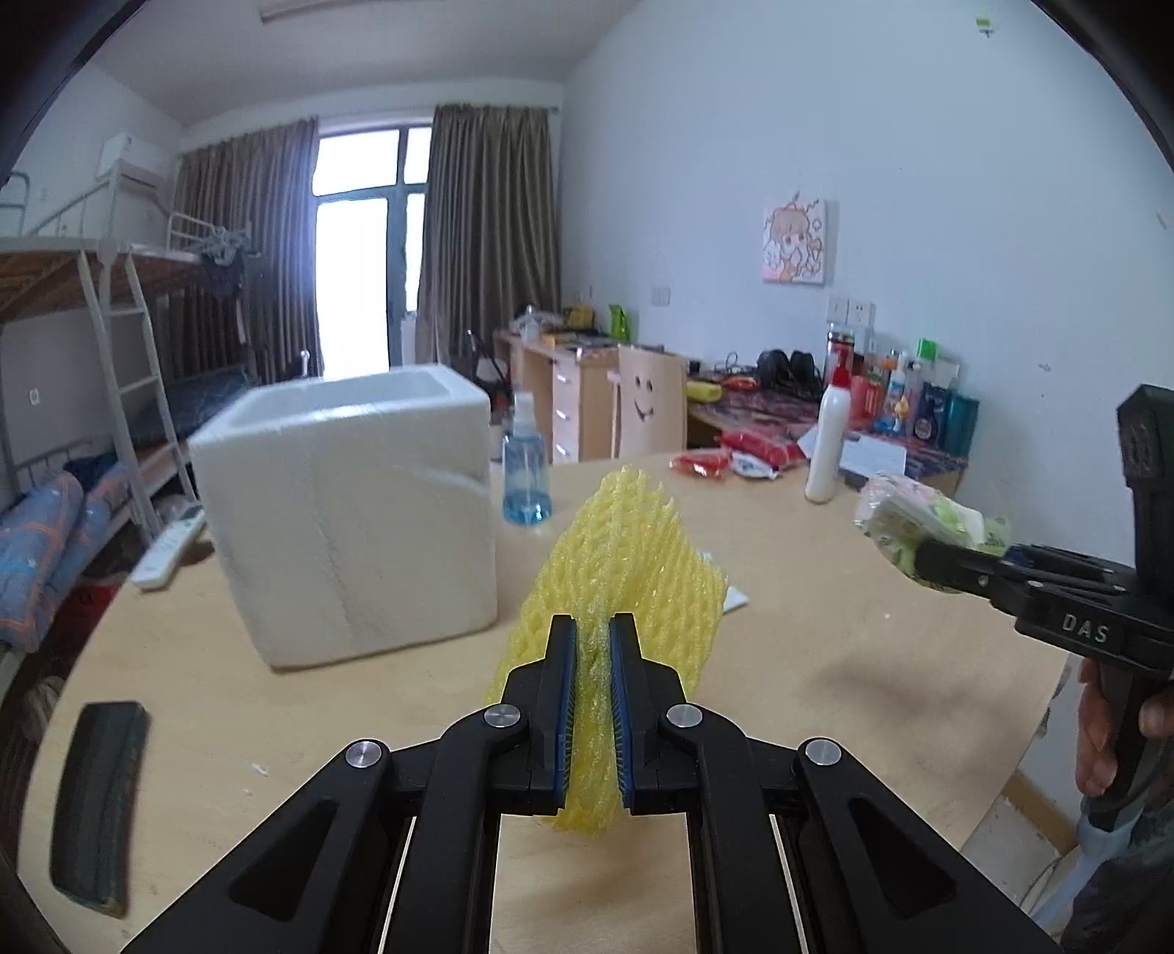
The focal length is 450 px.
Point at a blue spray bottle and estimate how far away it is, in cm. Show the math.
Pixel: (526, 470)
Opposite edges: (527, 392), (527, 525)
Size in the image = 525 - 392 = 133 px
True size ~ 13.0 cm
Distance from the camera = focal length * true size / size in the image = 450 * 13.0 / 133 = 44.0 cm
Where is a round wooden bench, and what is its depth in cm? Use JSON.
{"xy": [844, 610], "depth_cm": 32.7}
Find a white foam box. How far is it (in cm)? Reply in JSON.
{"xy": [344, 507], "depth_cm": 21.9}
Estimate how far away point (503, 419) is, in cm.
271.4
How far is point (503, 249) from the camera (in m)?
3.092
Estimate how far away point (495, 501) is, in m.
0.489
